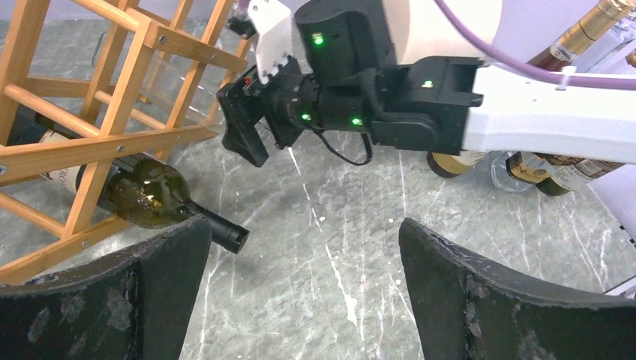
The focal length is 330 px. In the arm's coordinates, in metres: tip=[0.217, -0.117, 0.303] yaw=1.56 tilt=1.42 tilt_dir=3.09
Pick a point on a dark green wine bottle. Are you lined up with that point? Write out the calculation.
Dark green wine bottle: at (147, 197)
Where the gripper would land if lowered vertically: (246, 313)
Gap right in the picture ≈ -0.122 m
Gap up in the picture ≈ 0.092 m
Picture right, in the arm's axes = (cos(yaw), sin(yaw)) = (cos(1.56), sin(1.56)) = (0.011, 1.000)
Picture up, in the arm's axes = (-sin(yaw), cos(yaw)) = (-1.000, 0.011)
Move = gap right × picture right + gap up × picture up = -0.122 × (0.011, 1.000) + 0.092 × (-1.000, 0.011) = (-0.093, -0.121) m
Goal = tip + move = (0.217, -0.117) + (-0.093, -0.121) = (0.124, -0.238) m
Length of the move = √((-0.093)² + (-0.121)²) = 0.153 m
Lined up (within 0.02 m)? 0.153 ≥ 0.02, so no
